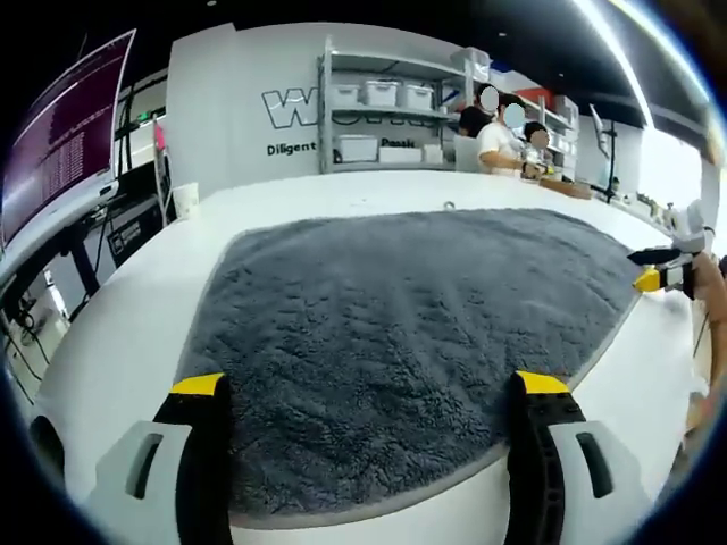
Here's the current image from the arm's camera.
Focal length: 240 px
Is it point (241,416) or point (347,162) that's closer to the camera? point (241,416)
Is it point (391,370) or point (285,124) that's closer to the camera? point (391,370)
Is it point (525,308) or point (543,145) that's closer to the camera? point (525,308)
